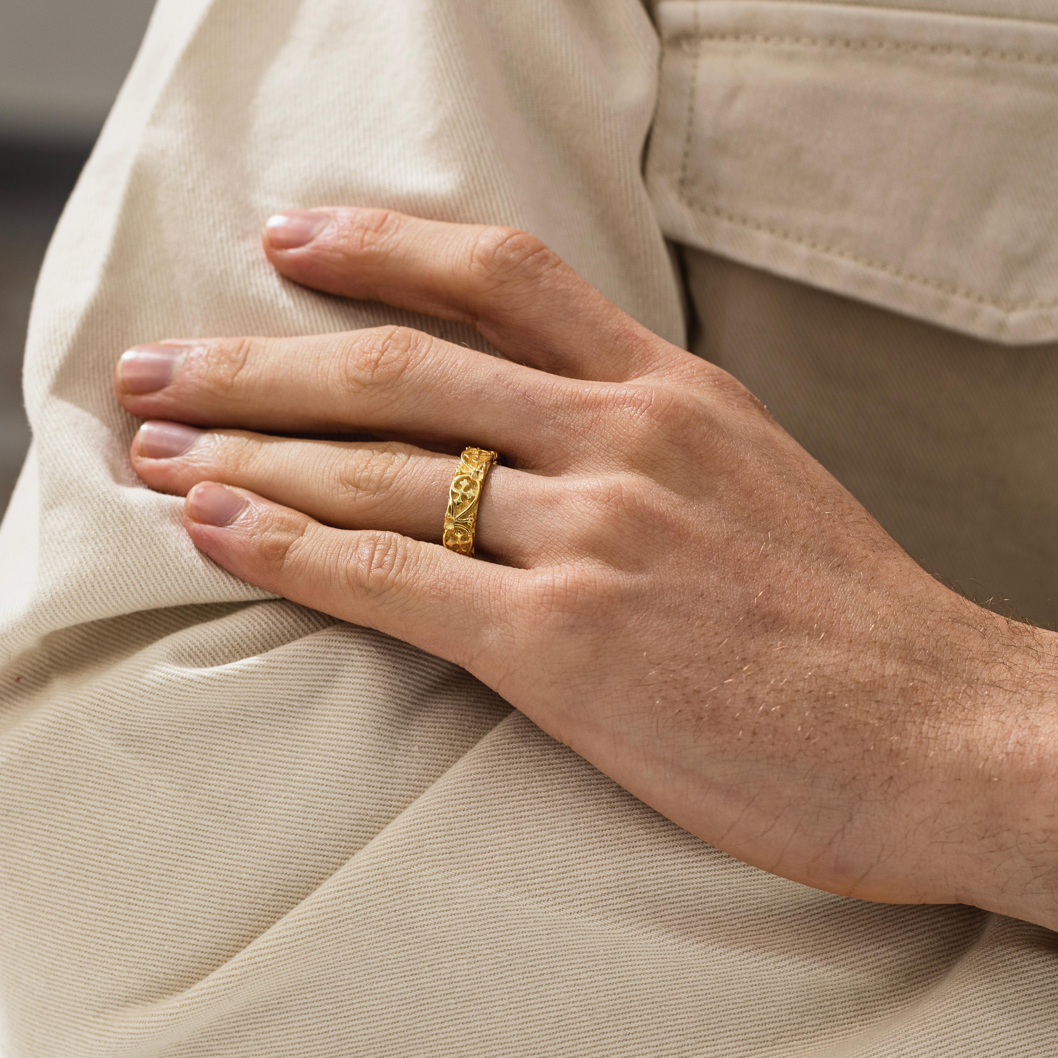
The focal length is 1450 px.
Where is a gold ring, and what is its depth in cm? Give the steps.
Location: (466, 499)
Opposite edges: (454, 550), (477, 449)
Size in pixels = sqrt((477 - 454)**2 + (550 - 449)**2) = 104 px
Real size ~ 2.0 cm
Distance from the camera = focal length * real size / size in pixels = 1450 * 2.0 / 104 = 27.9 cm
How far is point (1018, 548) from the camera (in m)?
0.35
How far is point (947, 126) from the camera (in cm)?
31.4
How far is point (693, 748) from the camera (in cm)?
26.4
